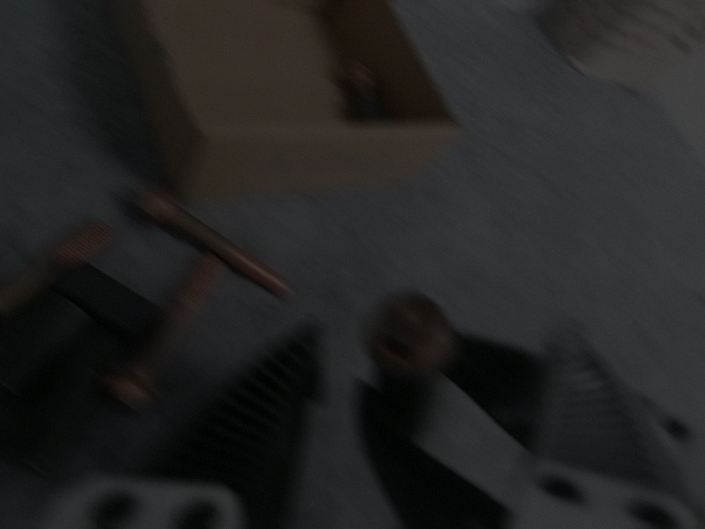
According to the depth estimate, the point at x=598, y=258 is 37.0 cm from the camera.
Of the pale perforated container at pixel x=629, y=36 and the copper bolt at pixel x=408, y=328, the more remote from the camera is the pale perforated container.
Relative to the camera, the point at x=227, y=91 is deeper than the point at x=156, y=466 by 19.8 cm.
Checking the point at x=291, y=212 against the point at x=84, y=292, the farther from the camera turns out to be the point at x=291, y=212.
